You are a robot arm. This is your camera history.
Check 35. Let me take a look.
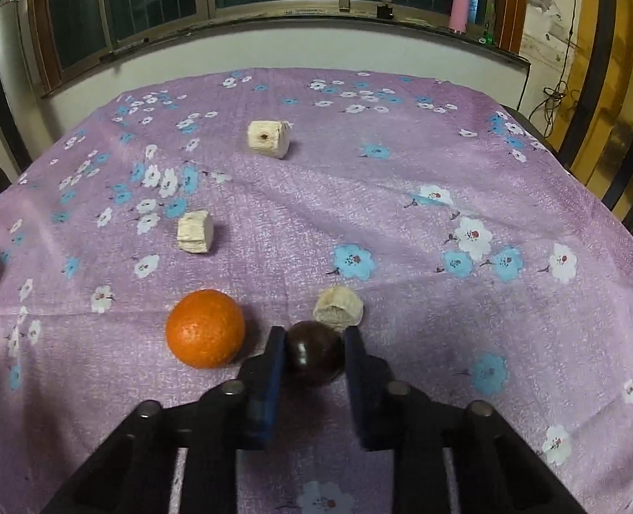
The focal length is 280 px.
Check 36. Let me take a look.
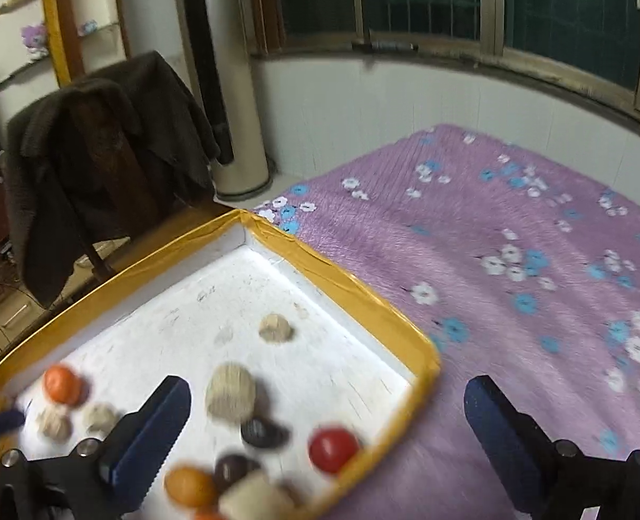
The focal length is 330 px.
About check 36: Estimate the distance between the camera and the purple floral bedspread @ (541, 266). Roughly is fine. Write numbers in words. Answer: Two hundred sixty-four millimetres
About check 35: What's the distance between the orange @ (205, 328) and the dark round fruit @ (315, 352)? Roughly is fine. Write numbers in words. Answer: Forty-two millimetres
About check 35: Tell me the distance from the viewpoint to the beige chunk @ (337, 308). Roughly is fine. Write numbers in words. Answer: One hundred fourteen millimetres
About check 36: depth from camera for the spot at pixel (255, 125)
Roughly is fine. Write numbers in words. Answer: One thousand seven hundred twenty-nine millimetres
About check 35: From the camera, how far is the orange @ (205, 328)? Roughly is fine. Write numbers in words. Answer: Ninety-seven millimetres
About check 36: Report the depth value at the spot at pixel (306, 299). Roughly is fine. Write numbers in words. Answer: Two hundred fifty millimetres
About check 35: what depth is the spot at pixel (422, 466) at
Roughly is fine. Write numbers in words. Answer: Forty-six millimetres
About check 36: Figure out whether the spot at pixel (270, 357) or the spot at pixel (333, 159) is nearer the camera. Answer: The spot at pixel (270, 357)
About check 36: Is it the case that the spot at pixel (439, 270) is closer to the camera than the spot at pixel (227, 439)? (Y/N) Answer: N
